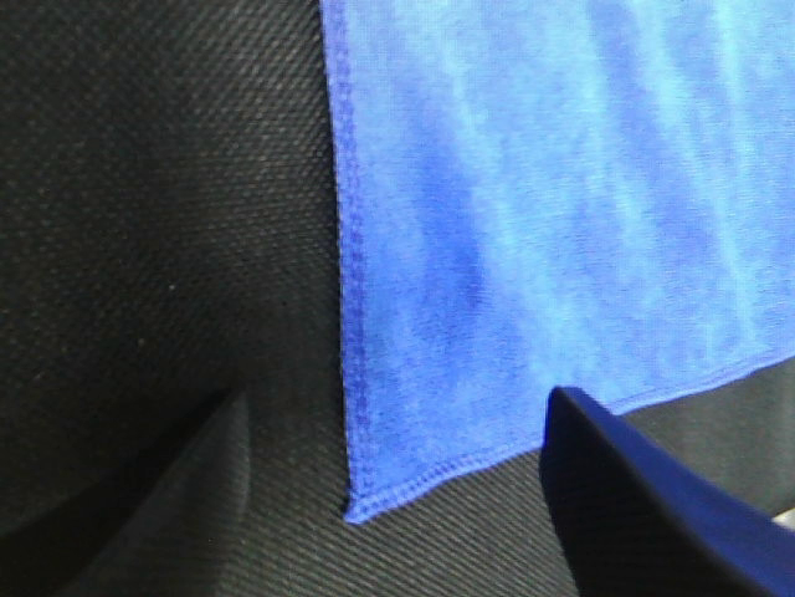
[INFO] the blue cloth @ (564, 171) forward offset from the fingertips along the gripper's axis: 6 cm
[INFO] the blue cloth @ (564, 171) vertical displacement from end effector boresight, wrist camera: up by 4 cm
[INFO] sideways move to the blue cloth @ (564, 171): right by 5 cm
